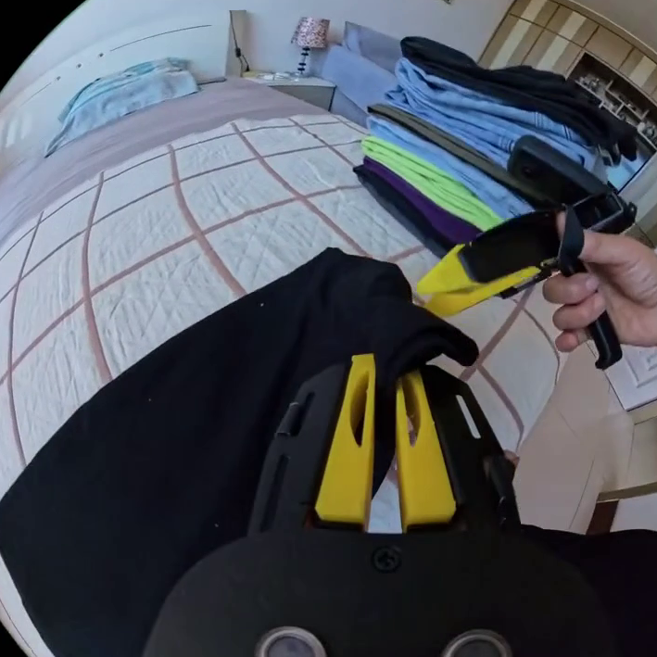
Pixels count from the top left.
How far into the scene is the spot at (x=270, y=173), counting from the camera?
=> roughly 50.9 cm
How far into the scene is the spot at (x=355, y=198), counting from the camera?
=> roughly 50.3 cm
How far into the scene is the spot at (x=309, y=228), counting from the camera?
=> roughly 43.1 cm
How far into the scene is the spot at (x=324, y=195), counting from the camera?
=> roughly 49.1 cm
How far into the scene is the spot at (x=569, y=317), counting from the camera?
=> roughly 14.6 cm
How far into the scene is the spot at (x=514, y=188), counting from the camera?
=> roughly 29.7 cm
